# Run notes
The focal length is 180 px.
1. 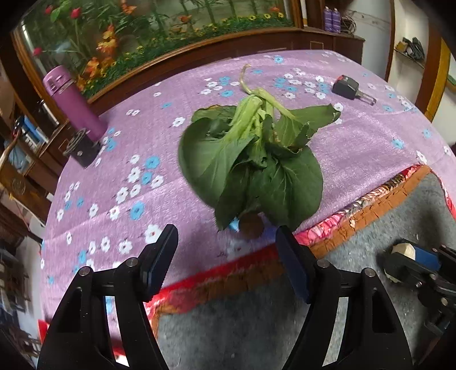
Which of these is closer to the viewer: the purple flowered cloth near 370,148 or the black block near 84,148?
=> The purple flowered cloth
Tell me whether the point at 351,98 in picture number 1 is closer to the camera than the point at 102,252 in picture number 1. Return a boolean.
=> False
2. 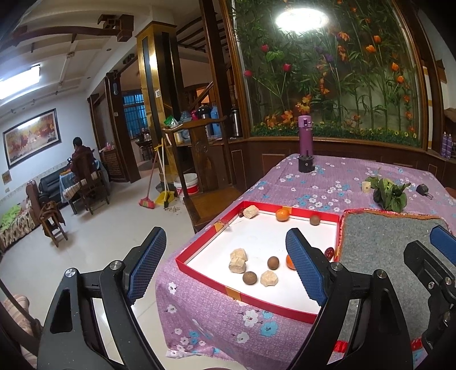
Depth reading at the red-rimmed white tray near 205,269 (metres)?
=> 0.295 meters
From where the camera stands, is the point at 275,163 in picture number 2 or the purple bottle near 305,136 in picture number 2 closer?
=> The purple bottle near 305,136 in picture number 2
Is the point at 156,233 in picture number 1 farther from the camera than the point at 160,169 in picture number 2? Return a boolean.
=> False
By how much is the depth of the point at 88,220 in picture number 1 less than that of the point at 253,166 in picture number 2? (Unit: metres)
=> 1.543 meters
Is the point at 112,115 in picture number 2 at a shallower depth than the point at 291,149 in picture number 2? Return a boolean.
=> False
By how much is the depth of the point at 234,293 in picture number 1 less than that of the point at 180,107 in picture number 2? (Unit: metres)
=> 2.004 meters
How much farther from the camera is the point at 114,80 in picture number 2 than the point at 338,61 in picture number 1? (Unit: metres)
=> 2.325 meters
